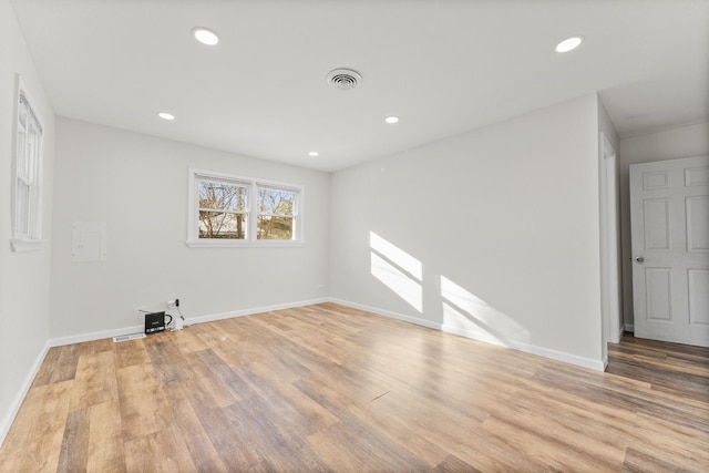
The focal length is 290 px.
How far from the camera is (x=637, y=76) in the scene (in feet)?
8.02

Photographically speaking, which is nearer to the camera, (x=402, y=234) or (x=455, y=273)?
(x=455, y=273)

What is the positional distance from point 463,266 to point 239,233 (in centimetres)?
341

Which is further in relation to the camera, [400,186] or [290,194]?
[290,194]

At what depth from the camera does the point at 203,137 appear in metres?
3.94

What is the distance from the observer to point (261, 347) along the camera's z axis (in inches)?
127

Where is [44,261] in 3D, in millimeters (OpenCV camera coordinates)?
(-3138, 258, 2965)

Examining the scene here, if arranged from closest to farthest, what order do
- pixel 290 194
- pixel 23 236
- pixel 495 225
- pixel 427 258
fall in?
1. pixel 23 236
2. pixel 495 225
3. pixel 427 258
4. pixel 290 194

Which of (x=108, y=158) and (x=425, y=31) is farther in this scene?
(x=108, y=158)

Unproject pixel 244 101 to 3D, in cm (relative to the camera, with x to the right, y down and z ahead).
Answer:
(-110, -135, 292)

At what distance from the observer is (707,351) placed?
121 inches

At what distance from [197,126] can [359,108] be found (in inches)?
79.9

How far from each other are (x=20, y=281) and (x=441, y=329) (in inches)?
161

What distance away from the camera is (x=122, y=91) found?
274 cm

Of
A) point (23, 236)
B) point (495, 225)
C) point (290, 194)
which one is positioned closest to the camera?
point (23, 236)

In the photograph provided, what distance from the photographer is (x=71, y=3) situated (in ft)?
5.76

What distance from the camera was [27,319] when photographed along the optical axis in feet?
7.68

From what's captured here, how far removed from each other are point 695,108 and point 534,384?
3.28 m

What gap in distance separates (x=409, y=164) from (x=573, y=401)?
327cm

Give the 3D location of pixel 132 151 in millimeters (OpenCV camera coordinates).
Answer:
(-2831, -1087, 3729)

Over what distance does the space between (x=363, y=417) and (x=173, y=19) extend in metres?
2.83

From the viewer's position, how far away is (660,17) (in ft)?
5.93

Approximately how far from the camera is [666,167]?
3.43 metres
